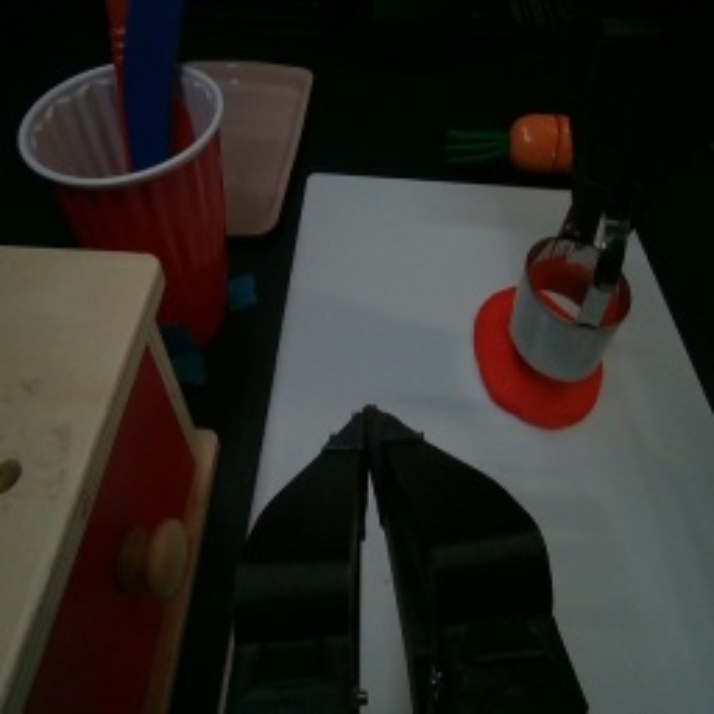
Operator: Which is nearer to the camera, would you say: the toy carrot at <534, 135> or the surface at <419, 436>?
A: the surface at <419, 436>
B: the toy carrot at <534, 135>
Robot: A
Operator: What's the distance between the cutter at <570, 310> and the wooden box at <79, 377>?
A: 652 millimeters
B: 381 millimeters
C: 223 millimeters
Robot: C
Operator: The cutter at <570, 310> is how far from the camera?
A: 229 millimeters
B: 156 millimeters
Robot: A
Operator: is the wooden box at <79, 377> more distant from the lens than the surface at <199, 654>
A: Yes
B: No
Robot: B
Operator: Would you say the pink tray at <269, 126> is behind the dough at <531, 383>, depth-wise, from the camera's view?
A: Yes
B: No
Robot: A
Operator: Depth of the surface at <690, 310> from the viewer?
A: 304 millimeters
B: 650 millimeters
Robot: A
